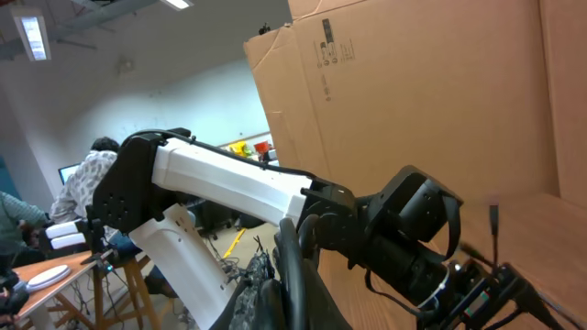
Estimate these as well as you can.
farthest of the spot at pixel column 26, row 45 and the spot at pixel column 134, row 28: the spot at pixel column 134, row 28
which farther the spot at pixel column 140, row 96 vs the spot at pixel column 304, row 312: the spot at pixel column 140, row 96
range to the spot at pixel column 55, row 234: 1.5 m
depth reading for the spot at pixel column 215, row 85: 3.5 m
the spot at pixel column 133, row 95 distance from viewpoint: 3.5 m
